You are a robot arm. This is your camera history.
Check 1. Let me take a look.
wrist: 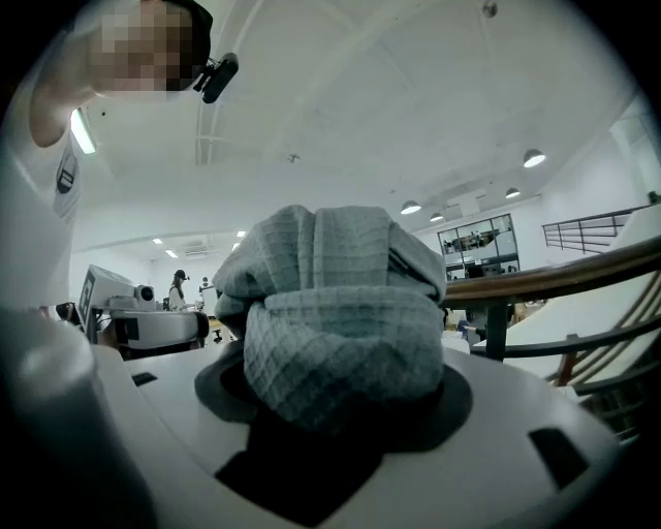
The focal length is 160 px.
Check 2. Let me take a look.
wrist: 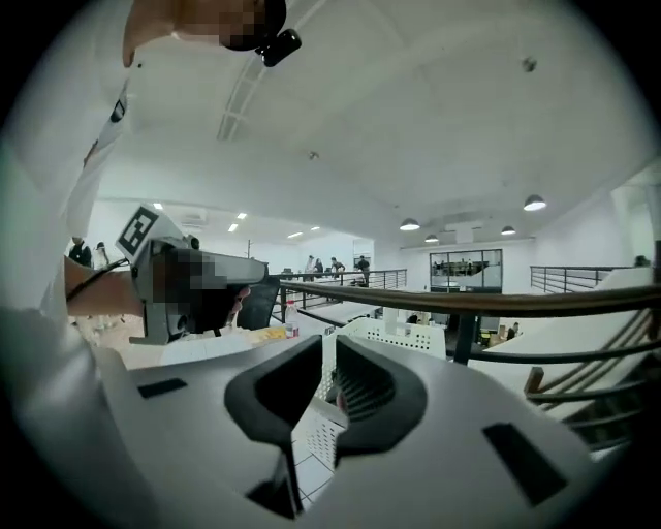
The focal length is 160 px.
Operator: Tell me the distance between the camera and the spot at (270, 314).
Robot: 1.17m
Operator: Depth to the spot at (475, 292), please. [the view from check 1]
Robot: 0.33m
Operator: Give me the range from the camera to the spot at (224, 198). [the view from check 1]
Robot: 2.31m
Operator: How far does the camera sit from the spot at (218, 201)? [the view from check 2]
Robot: 2.23m
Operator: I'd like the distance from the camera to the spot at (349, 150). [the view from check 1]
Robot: 2.76m
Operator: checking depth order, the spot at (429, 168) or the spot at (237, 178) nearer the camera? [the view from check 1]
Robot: the spot at (237, 178)
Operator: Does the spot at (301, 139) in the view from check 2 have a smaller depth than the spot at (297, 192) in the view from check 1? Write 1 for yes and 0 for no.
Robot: 1
